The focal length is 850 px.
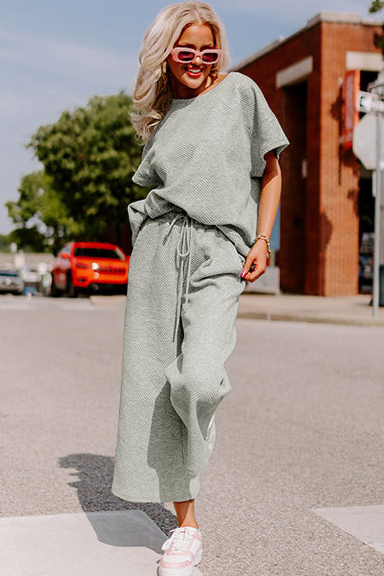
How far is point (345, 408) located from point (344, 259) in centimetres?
2015

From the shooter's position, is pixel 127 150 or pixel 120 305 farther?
pixel 127 150

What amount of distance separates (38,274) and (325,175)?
94.7 feet

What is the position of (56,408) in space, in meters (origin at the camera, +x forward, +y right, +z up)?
(6.38, -1.02, -0.90)

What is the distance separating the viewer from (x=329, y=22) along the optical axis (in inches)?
1030

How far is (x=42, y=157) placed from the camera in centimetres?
3541

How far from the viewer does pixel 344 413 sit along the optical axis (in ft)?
20.7

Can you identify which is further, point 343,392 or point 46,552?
point 343,392

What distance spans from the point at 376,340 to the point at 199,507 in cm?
869

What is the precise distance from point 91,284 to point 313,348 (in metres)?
14.5

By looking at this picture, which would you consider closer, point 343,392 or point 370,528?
point 370,528

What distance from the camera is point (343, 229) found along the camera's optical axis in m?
26.2

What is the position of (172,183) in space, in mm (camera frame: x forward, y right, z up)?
(2910, -66, 358)

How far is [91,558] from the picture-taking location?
294cm

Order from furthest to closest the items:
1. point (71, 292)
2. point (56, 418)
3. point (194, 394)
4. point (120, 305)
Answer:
1. point (71, 292)
2. point (120, 305)
3. point (56, 418)
4. point (194, 394)

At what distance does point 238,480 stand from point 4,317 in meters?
13.1

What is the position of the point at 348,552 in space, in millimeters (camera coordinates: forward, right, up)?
(3090, 571, -963)

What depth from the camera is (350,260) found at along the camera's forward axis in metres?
26.3

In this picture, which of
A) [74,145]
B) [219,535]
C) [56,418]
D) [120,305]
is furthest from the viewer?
[74,145]

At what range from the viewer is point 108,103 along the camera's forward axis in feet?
118

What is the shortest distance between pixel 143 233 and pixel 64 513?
132 centimetres

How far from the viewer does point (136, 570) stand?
2824 millimetres

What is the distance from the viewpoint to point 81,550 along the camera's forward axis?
302cm
